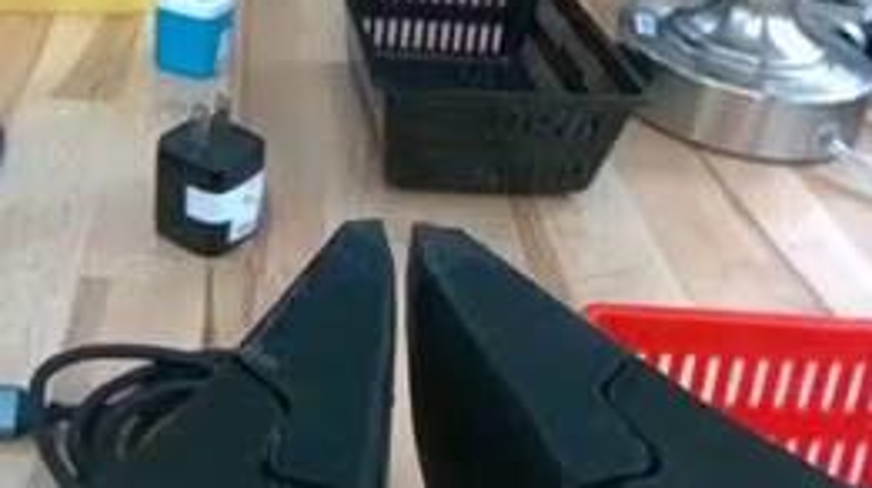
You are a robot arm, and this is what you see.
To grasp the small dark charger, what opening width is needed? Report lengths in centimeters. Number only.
3.7
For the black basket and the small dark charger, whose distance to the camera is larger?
black basket
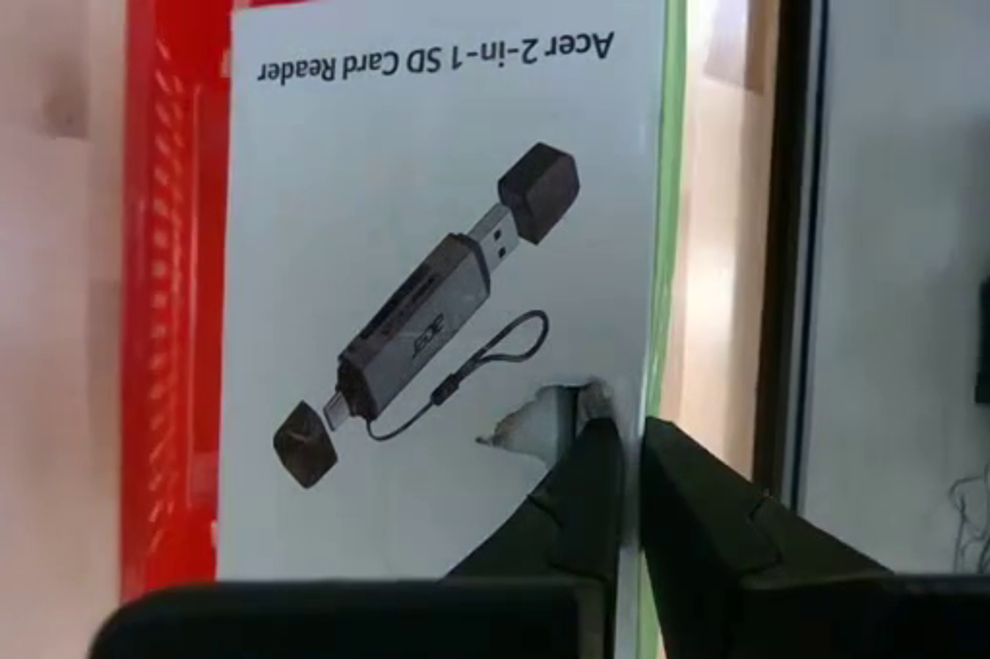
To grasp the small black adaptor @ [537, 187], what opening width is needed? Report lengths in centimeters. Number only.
1.4
